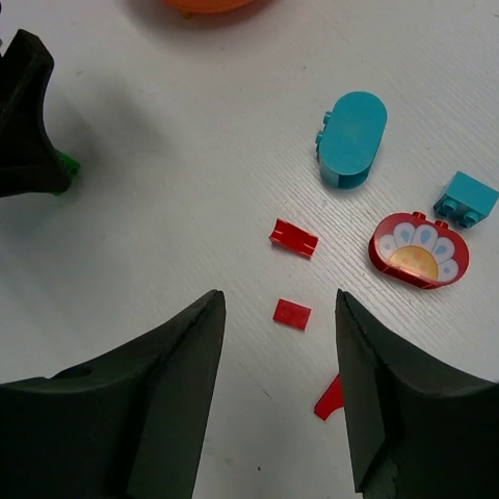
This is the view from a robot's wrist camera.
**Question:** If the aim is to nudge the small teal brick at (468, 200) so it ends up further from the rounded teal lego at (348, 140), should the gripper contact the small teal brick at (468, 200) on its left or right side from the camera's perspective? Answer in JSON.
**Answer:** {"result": "left"}

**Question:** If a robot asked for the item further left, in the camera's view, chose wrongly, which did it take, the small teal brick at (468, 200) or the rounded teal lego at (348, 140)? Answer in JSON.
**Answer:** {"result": "the small teal brick"}

